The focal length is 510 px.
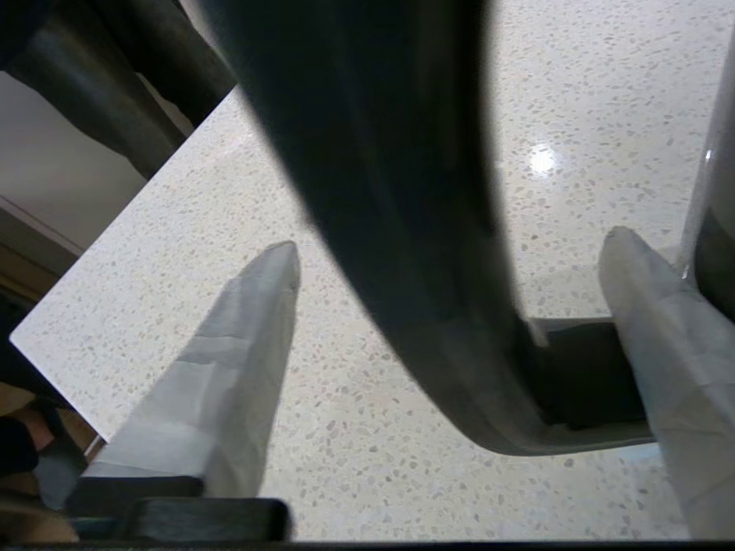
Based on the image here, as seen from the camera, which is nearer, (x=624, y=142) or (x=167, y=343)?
(x=624, y=142)

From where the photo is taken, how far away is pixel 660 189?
0.753ft

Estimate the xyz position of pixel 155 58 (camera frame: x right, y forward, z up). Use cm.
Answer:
(-42.6, 106.1, 43.9)

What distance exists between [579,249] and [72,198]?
1353 mm

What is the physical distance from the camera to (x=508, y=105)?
0.979 feet

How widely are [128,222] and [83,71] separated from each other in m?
0.68

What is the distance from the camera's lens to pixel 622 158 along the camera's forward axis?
0.810ft

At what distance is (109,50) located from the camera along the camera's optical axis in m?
0.95

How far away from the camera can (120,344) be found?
1.086 ft

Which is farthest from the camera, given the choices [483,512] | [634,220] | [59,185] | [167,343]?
[59,185]

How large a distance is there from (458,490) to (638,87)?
22.8 cm

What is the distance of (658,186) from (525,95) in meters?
0.10

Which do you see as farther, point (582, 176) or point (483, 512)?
point (582, 176)

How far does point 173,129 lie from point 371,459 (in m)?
1.01

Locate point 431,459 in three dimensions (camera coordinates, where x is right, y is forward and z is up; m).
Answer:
(0.026, 0.208, -0.076)

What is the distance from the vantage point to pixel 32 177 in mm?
1229

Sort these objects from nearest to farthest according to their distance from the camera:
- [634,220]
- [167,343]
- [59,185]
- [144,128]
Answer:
1. [634,220]
2. [167,343]
3. [144,128]
4. [59,185]

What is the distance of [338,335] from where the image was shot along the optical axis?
0.857 feet

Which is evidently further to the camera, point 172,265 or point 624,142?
point 172,265

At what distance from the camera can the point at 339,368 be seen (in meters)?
0.25

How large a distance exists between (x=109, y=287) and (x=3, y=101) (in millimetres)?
1034

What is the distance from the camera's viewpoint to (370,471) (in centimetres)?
21.7

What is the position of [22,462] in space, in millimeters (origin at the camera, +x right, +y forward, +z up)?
(-744, 1142, -405)
